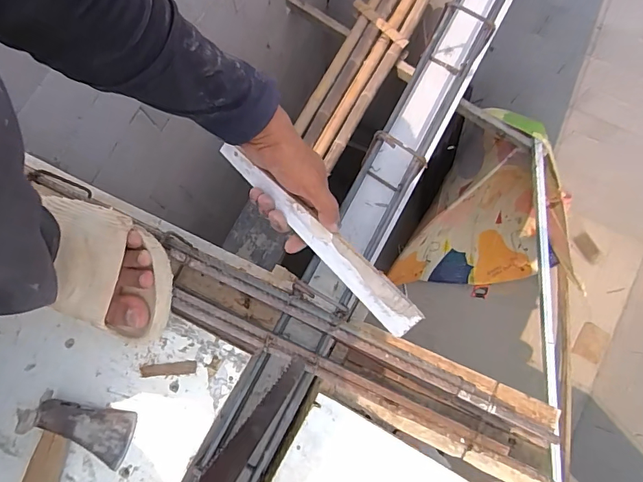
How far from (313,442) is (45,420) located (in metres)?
0.283

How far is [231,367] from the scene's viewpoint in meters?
0.491

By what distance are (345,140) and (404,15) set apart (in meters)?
0.674

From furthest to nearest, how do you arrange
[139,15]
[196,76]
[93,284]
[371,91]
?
1. [371,91]
2. [93,284]
3. [196,76]
4. [139,15]

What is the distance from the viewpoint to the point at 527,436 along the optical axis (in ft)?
1.859

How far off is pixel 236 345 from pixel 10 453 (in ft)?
0.871

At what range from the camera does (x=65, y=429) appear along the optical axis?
0.464 m

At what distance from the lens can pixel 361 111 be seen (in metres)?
2.033

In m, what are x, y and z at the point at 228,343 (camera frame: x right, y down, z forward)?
(-0.105, 0.116, 0.499)

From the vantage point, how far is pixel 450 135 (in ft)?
7.628

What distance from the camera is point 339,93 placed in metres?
2.128

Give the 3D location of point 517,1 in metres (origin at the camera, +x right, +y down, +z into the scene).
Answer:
(0.956, -1.168, 2.148)

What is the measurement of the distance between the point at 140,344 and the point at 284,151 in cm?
27.2

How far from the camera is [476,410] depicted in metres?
0.564

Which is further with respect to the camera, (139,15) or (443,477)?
(443,477)

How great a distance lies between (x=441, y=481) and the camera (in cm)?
47.2

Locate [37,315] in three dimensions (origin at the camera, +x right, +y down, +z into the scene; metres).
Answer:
(-0.326, 0.086, 0.506)

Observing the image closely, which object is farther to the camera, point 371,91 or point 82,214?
point 371,91

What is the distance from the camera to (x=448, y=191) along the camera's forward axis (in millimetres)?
2740

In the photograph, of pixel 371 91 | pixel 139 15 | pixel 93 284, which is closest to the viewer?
pixel 139 15

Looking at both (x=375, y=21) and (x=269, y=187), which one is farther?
(x=375, y=21)

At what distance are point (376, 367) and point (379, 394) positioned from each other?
11.7 centimetres

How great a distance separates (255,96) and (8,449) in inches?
18.20
